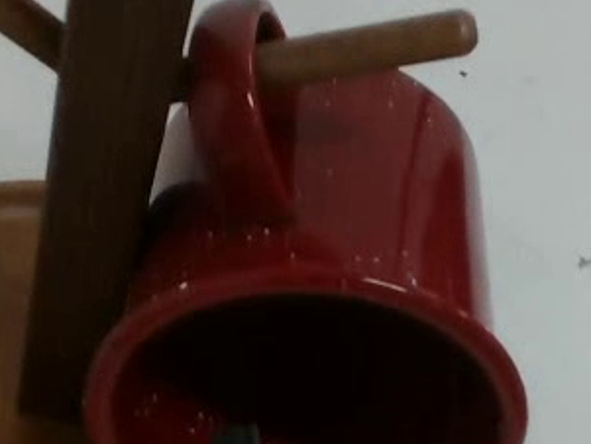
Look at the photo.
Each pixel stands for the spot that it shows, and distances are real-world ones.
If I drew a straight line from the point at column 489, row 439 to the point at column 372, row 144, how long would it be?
approximately 2.8 inches
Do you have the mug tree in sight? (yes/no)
yes
